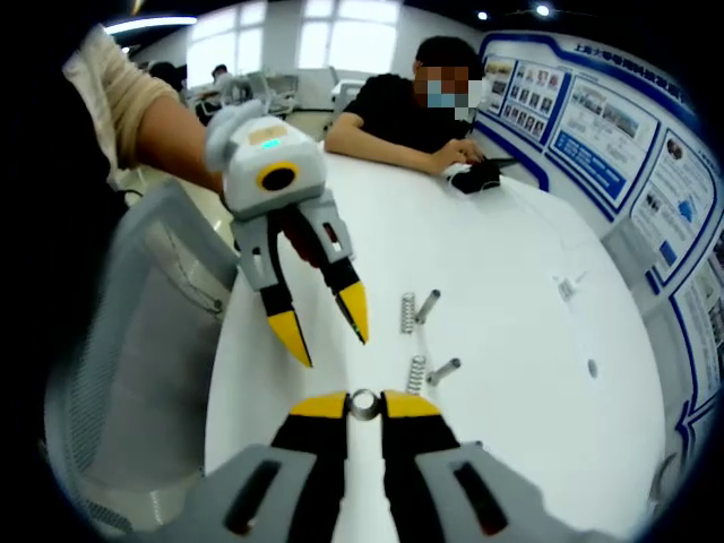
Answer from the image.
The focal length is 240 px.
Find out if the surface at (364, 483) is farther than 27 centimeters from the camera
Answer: No.
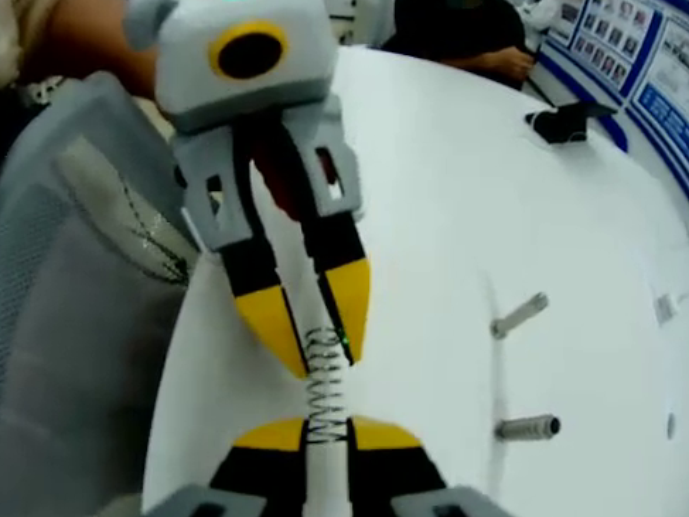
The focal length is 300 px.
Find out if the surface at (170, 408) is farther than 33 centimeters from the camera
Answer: No.
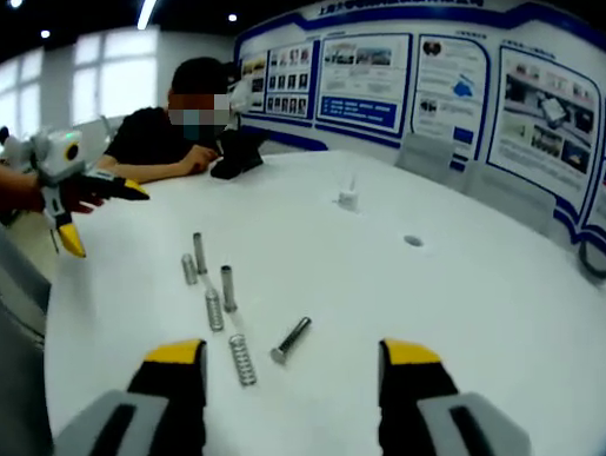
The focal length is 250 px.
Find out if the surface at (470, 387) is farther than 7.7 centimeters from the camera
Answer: Yes.
